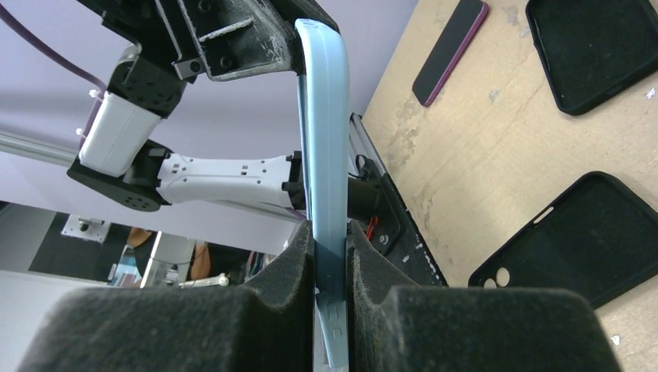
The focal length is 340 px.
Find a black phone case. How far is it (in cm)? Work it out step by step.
Location: (583, 249)
Endpoints: (535, 217), (608, 301)
Span in pixels = √((608 − 535)² + (301 − 217)²) = 111 px
Physical span ≈ 7.9 cm
Depth = focal length × physical span / span in pixels = 340 × 7.9 / 111 = 24.2 cm
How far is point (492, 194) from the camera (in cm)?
33.2
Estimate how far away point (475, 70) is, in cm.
40.5
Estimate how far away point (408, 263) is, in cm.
42.9
